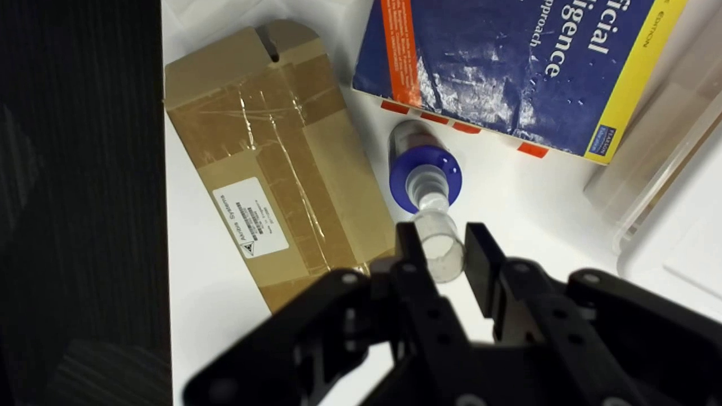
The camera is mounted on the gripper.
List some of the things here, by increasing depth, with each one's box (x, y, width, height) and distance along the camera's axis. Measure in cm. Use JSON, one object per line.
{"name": "clear plastic container", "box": [584, 8, 138, 246], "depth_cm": 33.5}
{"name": "brown cardboard box", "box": [165, 20, 229, 291], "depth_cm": 34.7}
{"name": "blue book", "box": [353, 0, 333, 164], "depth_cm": 35.4}

